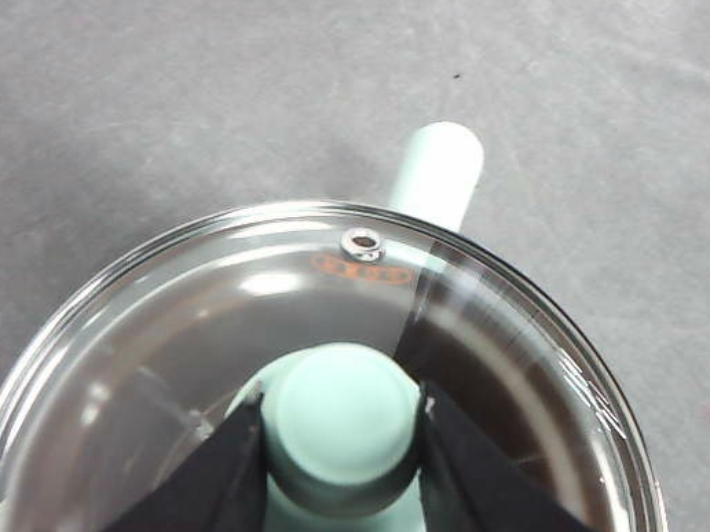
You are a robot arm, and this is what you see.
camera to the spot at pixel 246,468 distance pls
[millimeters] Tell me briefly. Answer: Seen from the camera, the spot at pixel 246,468 lies at a depth of 96 millimetres.
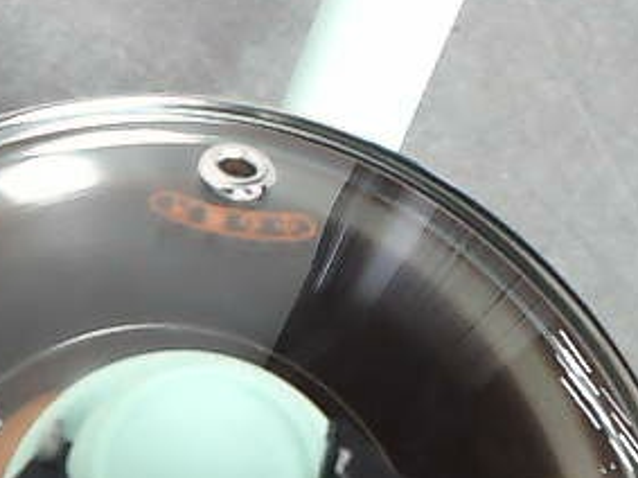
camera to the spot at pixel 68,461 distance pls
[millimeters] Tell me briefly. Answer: Seen from the camera, the spot at pixel 68,461 lies at a depth of 111 millimetres.
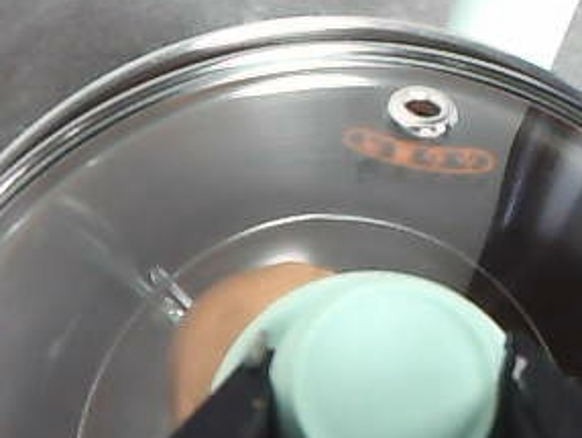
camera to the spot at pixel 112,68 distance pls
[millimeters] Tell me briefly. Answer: Seen from the camera, the spot at pixel 112,68 lies at a depth of 333 millimetres.
